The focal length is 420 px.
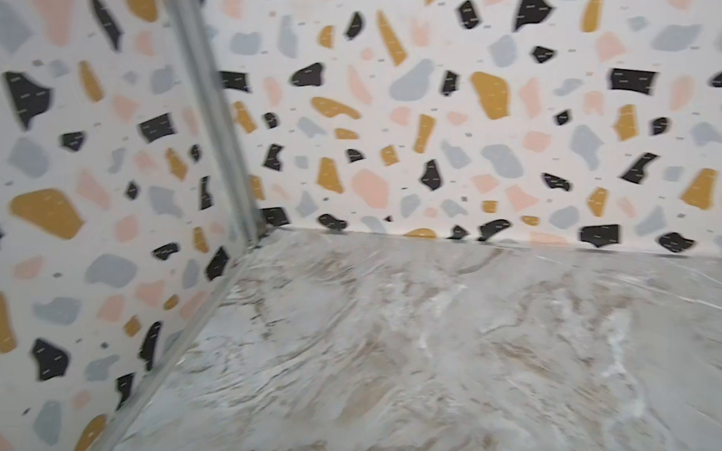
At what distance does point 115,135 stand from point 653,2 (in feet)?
1.92

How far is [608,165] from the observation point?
52.5 cm

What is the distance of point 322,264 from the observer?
0.59 m

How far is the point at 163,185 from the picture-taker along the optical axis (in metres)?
0.56

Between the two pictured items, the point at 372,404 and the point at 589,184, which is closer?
the point at 372,404

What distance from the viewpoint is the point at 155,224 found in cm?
55.0

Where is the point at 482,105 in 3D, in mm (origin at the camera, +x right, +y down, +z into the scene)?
(156, -138, 540)

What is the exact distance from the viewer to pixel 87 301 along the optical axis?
466mm

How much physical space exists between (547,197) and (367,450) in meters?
0.40

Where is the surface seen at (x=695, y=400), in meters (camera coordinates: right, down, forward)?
(0.311, 0.151, 0.343)

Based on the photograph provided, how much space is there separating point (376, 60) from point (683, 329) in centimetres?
46.1

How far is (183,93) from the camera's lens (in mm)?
596

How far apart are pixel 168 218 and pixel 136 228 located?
0.163 feet

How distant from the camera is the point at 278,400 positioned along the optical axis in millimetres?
413

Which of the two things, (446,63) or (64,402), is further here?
(446,63)

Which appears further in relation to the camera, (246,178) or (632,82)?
(246,178)

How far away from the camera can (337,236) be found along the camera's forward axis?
641 millimetres

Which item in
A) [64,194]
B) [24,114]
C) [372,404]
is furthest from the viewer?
[64,194]

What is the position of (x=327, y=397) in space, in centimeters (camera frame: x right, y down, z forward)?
(-3.2, 15.9, 40.8)

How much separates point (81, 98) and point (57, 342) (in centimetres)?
22.2

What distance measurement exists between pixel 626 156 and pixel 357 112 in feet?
1.15

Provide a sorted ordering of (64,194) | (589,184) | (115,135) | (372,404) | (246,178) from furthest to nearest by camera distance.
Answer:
1. (246,178)
2. (589,184)
3. (115,135)
4. (64,194)
5. (372,404)

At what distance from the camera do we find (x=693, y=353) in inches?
15.14
